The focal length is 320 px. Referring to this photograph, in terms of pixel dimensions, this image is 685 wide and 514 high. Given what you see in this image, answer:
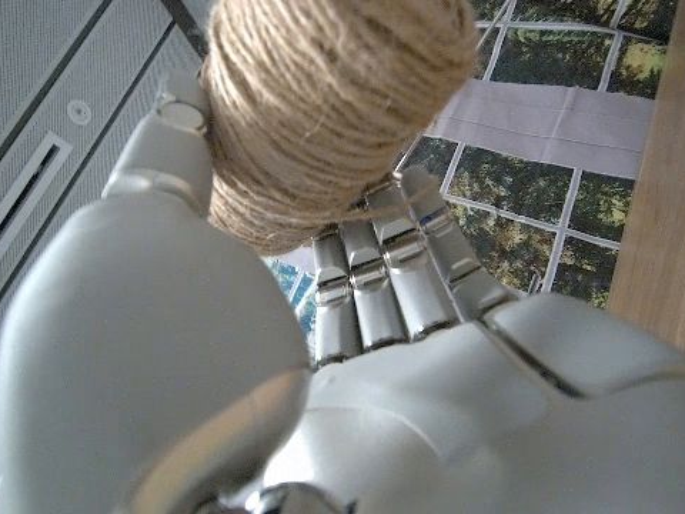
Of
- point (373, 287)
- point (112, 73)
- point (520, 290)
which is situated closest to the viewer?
point (373, 287)

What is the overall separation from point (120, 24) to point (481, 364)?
1.545 metres

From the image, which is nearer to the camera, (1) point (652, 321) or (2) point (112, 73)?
(1) point (652, 321)

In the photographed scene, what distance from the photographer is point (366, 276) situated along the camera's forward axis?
123 millimetres

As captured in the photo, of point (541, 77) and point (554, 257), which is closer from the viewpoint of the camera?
point (554, 257)

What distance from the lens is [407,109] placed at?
8.5cm

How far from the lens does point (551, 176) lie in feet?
1.921

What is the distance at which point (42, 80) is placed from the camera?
3.165 ft

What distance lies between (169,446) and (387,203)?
105mm

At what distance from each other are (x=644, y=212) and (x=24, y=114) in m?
1.529

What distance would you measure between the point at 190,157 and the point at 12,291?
1438 millimetres

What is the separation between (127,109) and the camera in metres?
1.197

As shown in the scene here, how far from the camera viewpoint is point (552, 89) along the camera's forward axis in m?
0.639

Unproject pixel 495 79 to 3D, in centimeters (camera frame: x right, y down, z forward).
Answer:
(31.5, -33.6, 68.1)

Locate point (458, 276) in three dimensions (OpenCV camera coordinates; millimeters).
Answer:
(40, 6, 112)

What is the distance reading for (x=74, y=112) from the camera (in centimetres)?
105.5

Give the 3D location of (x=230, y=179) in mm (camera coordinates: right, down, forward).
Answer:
(-36, -23, 100)

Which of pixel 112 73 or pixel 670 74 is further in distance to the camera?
pixel 112 73

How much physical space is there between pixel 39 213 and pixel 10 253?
14.5cm

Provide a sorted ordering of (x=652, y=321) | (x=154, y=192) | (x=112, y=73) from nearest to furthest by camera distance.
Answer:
(x=154, y=192), (x=652, y=321), (x=112, y=73)

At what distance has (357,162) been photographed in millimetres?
95

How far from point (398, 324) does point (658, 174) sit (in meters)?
0.576

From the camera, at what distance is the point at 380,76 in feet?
0.255
